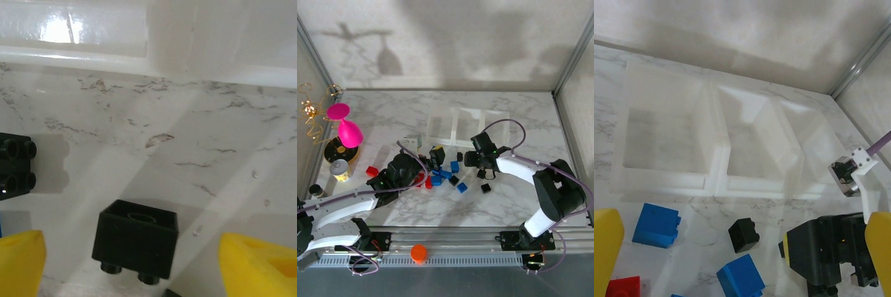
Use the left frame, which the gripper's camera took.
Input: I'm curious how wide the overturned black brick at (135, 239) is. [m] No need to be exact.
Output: Probably around 0.03 m.
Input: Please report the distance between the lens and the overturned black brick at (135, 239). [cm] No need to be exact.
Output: 9 cm from the camera.
